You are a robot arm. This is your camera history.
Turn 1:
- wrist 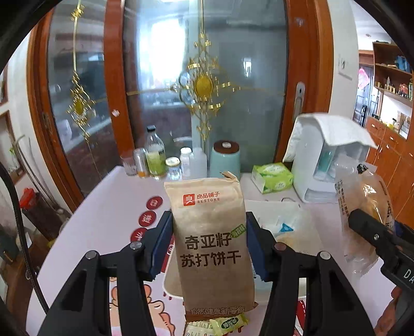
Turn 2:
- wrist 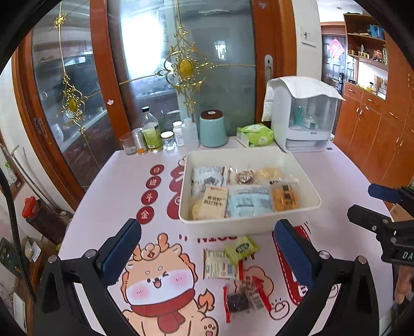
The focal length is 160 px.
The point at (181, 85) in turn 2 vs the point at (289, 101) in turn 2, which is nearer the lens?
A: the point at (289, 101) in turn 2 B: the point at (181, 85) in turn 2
A
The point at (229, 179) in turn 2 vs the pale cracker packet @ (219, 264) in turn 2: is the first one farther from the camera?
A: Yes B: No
A
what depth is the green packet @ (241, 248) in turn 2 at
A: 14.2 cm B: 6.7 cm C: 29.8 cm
C
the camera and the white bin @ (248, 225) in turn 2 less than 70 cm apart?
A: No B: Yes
B
